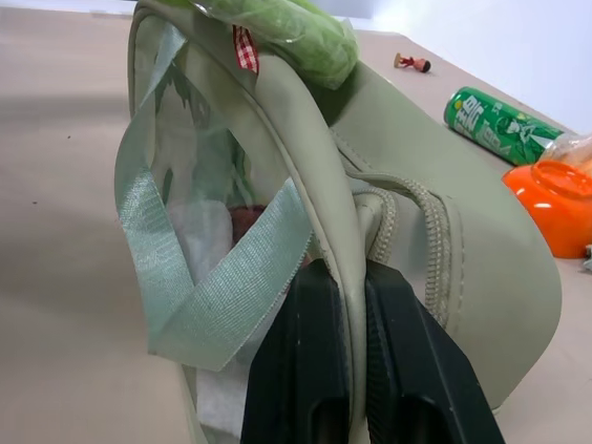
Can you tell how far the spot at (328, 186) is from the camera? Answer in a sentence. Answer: Along the camera's viewing axis, the spot at (328, 186) is 93 mm out.
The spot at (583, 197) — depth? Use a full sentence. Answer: The distance between the camera and the spot at (583, 197) comes out to 344 mm.
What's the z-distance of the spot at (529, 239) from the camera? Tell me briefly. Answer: The spot at (529, 239) sits 107 mm from the camera.
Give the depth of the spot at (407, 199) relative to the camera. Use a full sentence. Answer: The distance between the camera and the spot at (407, 199) comes out to 103 mm.
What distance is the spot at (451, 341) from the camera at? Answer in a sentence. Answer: The photo places the spot at (451, 341) at a depth of 67 mm.
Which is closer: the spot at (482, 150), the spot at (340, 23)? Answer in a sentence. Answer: When the spot at (482, 150) and the spot at (340, 23) are compared by distance to the camera, the closer is the spot at (340, 23).
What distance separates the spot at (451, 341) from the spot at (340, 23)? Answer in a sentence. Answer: Between the spot at (451, 341) and the spot at (340, 23), the distance is 104 mm.
